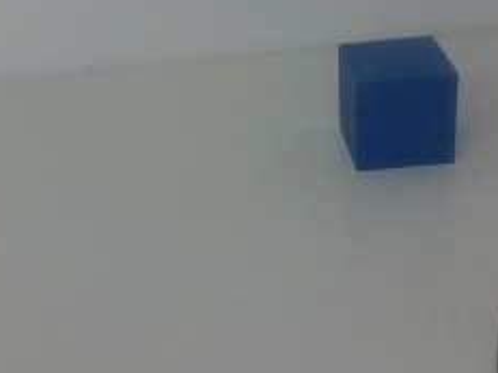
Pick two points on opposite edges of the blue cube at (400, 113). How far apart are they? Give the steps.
Physical span ≈ 6.9 cm
Edge pixels: (396, 38), (403, 165)
Span in pixels = sqrt((403 - 396)^2 + (165 - 38)^2) = 127 px
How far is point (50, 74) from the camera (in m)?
0.641
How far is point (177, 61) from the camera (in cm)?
64.1
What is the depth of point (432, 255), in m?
0.426
